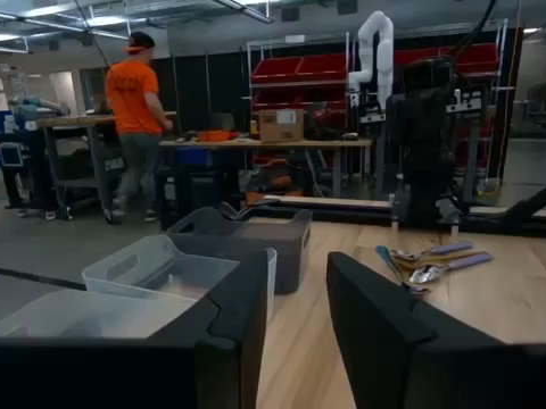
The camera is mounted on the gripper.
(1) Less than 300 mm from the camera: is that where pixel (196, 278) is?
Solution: no
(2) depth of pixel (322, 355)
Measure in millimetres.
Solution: 376 mm
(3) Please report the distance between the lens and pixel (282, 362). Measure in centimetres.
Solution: 36.6 cm
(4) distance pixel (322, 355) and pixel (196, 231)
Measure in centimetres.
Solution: 30.6 cm
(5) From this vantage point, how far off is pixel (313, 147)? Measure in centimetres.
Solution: 269.9 cm
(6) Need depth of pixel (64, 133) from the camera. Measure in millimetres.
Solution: 3681 mm
